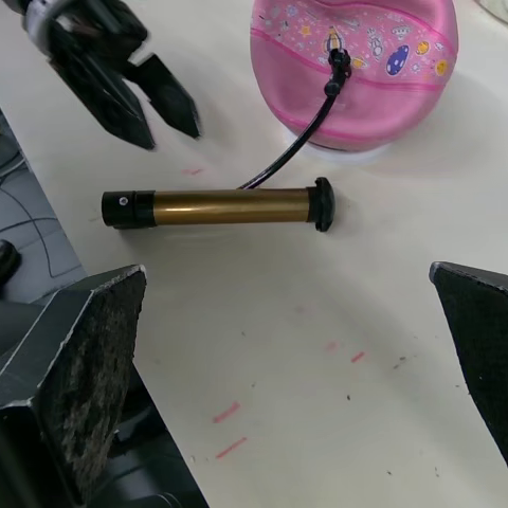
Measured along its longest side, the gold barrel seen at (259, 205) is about 12.7 cm.
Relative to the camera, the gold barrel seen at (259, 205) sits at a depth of 33.9 cm.
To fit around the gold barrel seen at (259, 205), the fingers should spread 2.6 cm.
